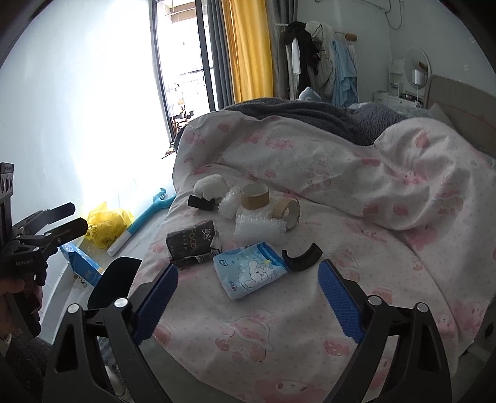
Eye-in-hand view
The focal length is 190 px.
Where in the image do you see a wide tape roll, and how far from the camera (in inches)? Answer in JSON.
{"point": [255, 195], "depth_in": 10.8}

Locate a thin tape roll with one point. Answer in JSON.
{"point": [287, 210]}

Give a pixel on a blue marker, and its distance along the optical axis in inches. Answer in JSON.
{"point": null, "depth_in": null}

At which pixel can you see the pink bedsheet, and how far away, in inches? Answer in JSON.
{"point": [310, 325], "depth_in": 6.1}

